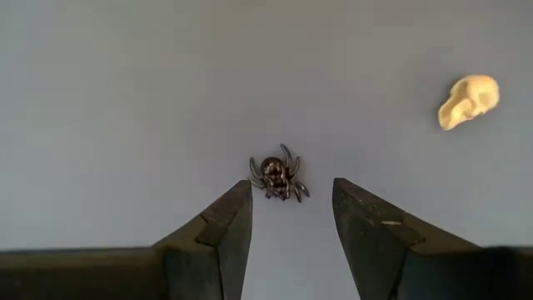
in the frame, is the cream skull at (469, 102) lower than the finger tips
nope

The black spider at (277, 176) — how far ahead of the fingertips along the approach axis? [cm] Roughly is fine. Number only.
3

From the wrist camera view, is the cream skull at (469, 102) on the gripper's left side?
nope

